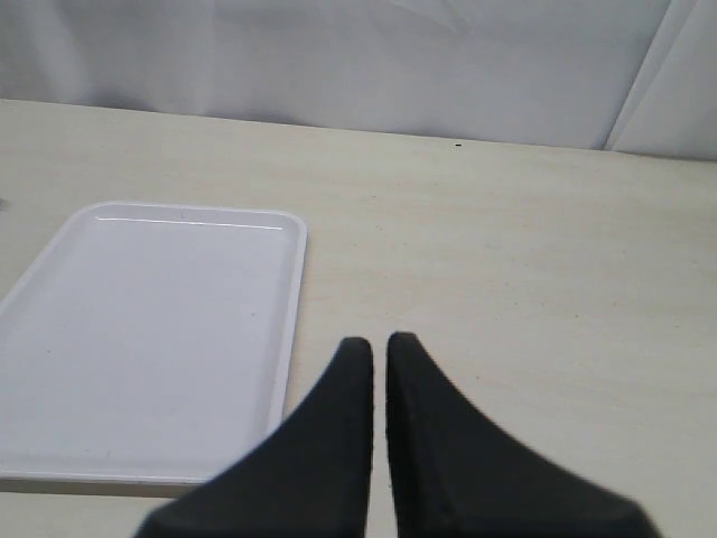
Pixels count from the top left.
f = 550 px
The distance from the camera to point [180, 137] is 25.0 inches.
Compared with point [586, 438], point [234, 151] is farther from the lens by 11.2 inches.
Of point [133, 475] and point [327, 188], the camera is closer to point [133, 475].
